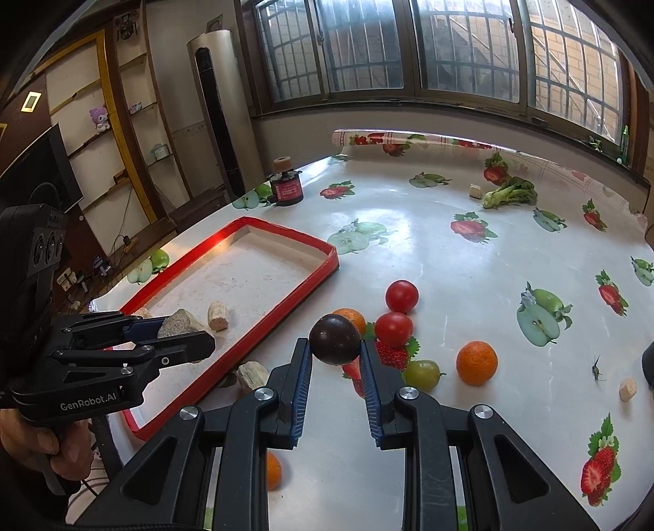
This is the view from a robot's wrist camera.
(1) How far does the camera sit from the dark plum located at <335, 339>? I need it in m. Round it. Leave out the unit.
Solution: 0.11
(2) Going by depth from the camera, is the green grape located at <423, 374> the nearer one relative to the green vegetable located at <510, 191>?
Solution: yes
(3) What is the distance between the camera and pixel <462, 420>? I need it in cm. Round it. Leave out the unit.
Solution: 7
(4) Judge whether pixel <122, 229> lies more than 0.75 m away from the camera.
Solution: yes
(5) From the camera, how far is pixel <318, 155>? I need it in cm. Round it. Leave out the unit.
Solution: 169
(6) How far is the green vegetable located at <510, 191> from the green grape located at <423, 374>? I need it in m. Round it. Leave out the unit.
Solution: 0.41
